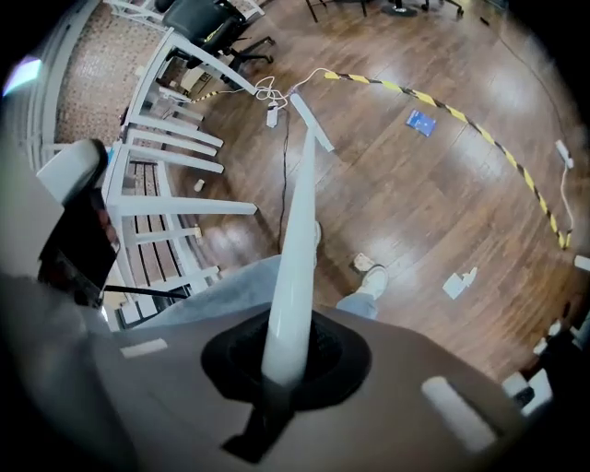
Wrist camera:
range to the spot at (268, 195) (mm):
815
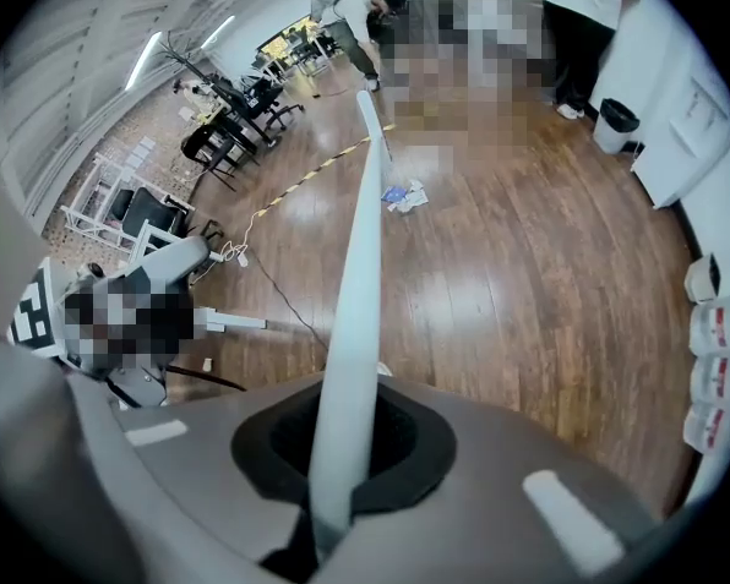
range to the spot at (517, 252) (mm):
654
